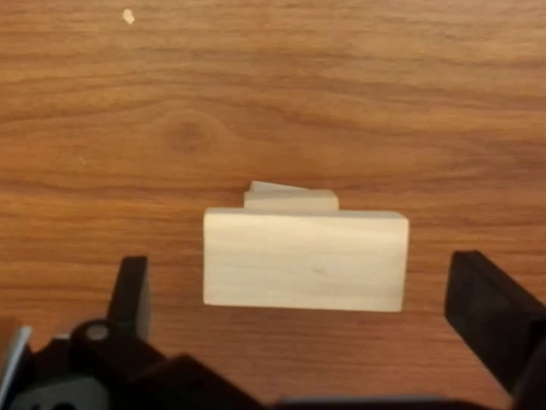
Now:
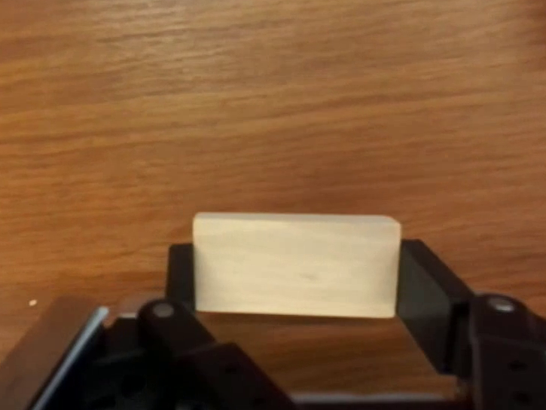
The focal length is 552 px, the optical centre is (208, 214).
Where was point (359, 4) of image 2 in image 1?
[71, 205]
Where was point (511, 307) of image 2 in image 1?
on the gripper
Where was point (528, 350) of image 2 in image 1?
on the gripper
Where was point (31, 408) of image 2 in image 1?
on the gripper
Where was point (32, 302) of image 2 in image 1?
out of view
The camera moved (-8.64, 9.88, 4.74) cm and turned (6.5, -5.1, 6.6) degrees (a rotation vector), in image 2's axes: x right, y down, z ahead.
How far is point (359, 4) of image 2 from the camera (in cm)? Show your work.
Same point in image 1: (71, 205)
Lens distortion: small
Without the rotation = (71, 205) rotated by (-6.5, 5.1, -6.6) degrees = (125, 280)
Disparity in y = 280 − 4 = 276 px
Pixels from centre = 280 − 214 = 66 px
Depth = (focal length × move down − pixels from centre × move ahead) ÷ disparity = (552 × 9.88 − 66 × 4.74) ÷ 276 = (5453.76 − 312.84) ÷ 276 = 5140.92 ÷ 276 = 18.6 cm
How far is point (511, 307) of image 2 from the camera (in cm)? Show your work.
Same point in image 1: it moves with the camera, so can't triangulate
Depth by eye ≈ 12.2 cm
